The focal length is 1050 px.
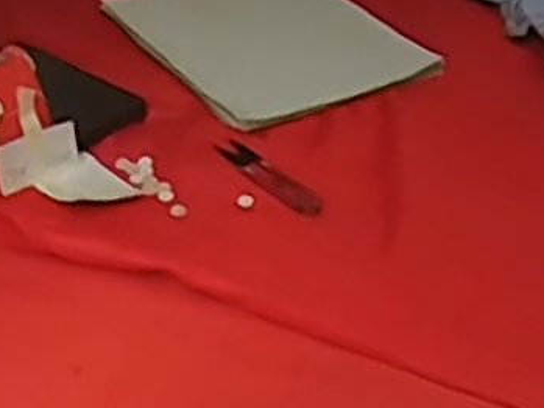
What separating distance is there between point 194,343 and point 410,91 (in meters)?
0.349

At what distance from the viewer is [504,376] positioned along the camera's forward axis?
595 mm

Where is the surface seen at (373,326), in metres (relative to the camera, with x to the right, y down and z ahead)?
(0.061, 0.074, 0.628)

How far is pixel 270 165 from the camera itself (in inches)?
30.73

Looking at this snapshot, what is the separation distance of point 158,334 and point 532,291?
0.232 meters

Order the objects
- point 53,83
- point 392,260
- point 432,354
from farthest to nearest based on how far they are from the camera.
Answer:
1. point 53,83
2. point 392,260
3. point 432,354

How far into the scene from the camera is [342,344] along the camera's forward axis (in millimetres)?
622

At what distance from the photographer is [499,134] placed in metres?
0.803

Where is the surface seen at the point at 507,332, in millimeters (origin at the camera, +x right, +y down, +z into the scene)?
(141, 77, 619)

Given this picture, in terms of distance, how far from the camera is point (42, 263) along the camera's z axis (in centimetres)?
67.7

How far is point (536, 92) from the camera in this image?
81.5cm

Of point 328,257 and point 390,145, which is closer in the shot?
point 328,257

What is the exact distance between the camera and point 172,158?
0.786m

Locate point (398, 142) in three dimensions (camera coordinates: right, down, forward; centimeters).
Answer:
(9.7, -4.7, 80.2)

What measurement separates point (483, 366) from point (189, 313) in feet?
0.592

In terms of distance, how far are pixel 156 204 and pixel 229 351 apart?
0.162m

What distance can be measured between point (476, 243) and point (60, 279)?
0.891ft

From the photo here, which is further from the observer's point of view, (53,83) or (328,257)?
(53,83)

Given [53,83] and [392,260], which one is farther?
[53,83]

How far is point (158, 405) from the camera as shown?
596 mm

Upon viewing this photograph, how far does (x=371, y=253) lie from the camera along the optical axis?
0.696 metres

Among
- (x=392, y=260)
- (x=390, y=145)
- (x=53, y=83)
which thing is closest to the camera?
(x=392, y=260)

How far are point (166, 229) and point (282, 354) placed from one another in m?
0.141
